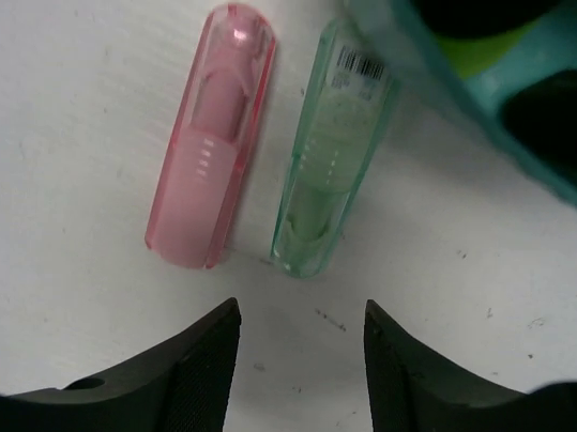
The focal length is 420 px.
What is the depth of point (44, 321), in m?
0.175
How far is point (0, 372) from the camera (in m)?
0.188
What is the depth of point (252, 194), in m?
0.149
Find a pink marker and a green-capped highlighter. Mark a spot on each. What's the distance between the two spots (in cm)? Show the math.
Pink marker: pixel (216, 123), depth: about 13.0 cm
Green-capped highlighter: pixel (350, 95), depth: about 12.8 cm
Gap in the image plane: about 4.2 cm
Depth gap = 13.0 - 12.8 = 0.2 cm
Distance = sqrt(gap in the image plane^2 + depth gap^2) = sqrt(4.2^2 + 0.2^2) = 4.2 cm
